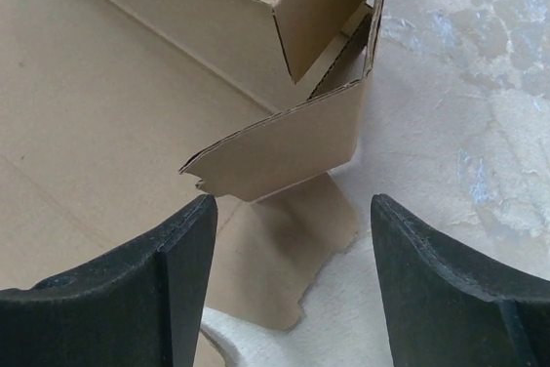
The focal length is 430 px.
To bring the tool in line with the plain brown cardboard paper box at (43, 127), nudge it left.
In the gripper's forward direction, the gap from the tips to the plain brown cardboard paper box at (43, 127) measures 0.05m.
